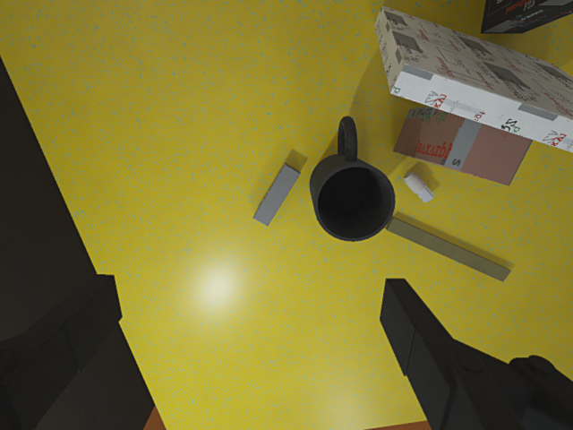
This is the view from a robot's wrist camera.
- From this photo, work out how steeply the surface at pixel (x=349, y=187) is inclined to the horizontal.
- 0 deg
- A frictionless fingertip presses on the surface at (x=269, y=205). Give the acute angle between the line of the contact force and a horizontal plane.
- 90 deg
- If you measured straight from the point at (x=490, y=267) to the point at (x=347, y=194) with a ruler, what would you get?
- 18.5 centimetres
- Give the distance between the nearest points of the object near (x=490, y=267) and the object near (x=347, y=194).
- 3.6 centimetres
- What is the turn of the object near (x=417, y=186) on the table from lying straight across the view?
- 45 deg
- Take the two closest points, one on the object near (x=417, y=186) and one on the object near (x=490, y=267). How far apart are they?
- 2.9 centimetres
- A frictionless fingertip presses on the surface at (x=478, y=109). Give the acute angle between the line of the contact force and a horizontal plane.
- 63 deg
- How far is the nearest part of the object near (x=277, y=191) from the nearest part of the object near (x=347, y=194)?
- 1.2 centimetres
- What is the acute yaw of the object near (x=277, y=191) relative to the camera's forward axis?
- 26 deg
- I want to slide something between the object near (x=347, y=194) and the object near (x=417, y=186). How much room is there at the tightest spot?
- 3.3 centimetres
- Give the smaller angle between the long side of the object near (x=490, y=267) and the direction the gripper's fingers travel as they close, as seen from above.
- 23 deg
